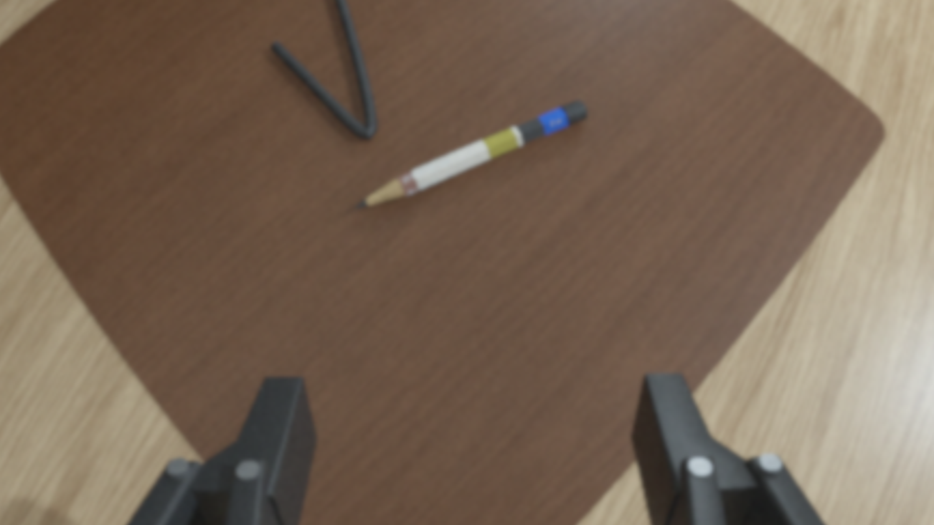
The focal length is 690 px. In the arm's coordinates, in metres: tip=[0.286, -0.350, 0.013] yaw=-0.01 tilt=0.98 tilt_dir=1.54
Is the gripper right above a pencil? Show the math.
Pencil: at (478, 151)
Going straight down, the gripper lands at: (469, 462)
Offset right in the picture ≈ 0.005 m
Offset up in the picture ≈ 0.126 m
Picture right, in the arm's axes = (cos(yaw), sin(yaw)) = (cos(-0.01), sin(-0.01)) = (1.000, -0.010)
Picture up, in the arm's axes = (-sin(yaw), cos(yaw)) = (0.010, 1.000)
Move = offset right × picture right + offset up × picture up = 0.005 × (1.000, -0.010) + 0.126 × (0.010, 1.000) = (0.006, 0.126) m
Goal = tip + move = (0.286, -0.350) + (0.006, 0.126) = (0.292, -0.224) m
Distance to move = √(0.006² + 0.126²) = 0.126 m
Lined up (within 0.02 m)? 0.126 ≥ 0.02, so no
